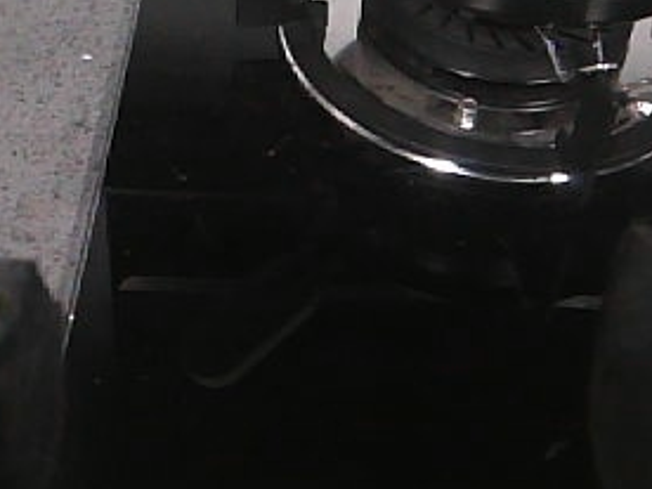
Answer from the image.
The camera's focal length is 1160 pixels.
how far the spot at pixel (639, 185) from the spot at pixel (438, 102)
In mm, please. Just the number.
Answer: 79
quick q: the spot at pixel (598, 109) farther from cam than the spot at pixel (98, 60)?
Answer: no
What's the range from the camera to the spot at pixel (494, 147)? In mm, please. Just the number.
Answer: 415
